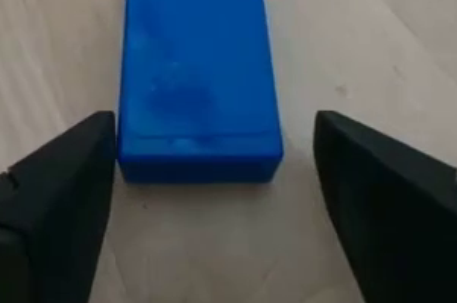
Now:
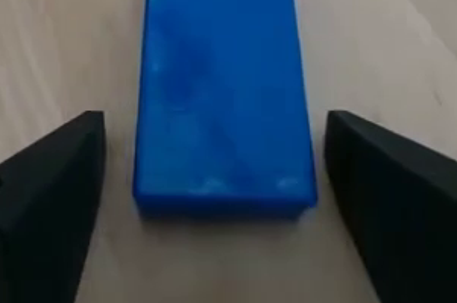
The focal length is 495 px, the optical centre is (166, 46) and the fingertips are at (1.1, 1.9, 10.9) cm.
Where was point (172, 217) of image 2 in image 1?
[156, 183]
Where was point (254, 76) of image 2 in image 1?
[225, 54]
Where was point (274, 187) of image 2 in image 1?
[244, 144]
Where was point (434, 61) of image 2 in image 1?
[397, 42]
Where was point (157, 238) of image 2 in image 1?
[142, 204]
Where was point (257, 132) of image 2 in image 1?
[229, 100]
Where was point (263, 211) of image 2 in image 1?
[237, 171]
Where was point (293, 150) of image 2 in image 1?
[261, 117]
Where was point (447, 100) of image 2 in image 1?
[409, 77]
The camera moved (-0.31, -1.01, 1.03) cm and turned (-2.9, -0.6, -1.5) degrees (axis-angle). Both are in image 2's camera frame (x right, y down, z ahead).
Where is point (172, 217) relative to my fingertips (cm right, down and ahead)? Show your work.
Same point in image 1: (156, 183)
Lens distortion: small
Without the rotation = (156, 183) rotated by (2.9, 0.6, 1.5) degrees = (158, 156)
Shift in y = 156 - 217 = -61 px
Pixels from centre = 156 - 46 = 110 px
Depth = (focal length * move down - pixels from centre * move ahead) / shift = (495 * (-1.01) - 110 * 1.03) / (-61) = (-499.95 - 113.3) / (-61) = -613.25 / (-61) = 10.1 cm
Right of the camera = (x - centre x) * depth / focal length = (172 - 166) * 10.1 / 495 = 0.1 cm
Down from the camera = (y - centre y) * depth / focal length = (217 - 46) * 10.1 / 495 = 3.5 cm
Offset = (right, down, depth) - fingertips = (0.1, 3.5, 10.1) - (1.1, 1.9, 10.9) = (-1.0, 1.6, -0.8) cm
Is that point where the fingertips would close? maybe
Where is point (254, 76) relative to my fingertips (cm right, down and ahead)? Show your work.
Same point in image 1: (225, 54)
Lens distortion: small
Without the rotation = (225, 54) rotated by (2.9, 0.6, 1.5) degrees = (230, 31)
Shift in y = 31 - 76 = -45 px
Pixels from centre = 31 - 46 = -15 px
Depth = (focal length * move down - pixels from centre * move ahead) / shift = (495 * (-1.01) - (-15) * 1.03) / (-45) = (-499.95 - (-15.45)) / (-45) = -484.5 / (-45) = 10.8 cm
Right of the camera = (x - centre x) * depth / focal length = (254 - 166) * 10.8 / 495 = 1.9 cm
Down from the camera = (y - centre y) * depth / focal length = (76 - 46) * 10.8 / 495 = 0.7 cm
Offset = (right, down, depth) - fingertips = (1.9, 0.7, 10.8) - (1.1, 1.9, 10.9) = (0.8, -1.2, -0.1) cm
Is that point where the fingertips would close? maybe
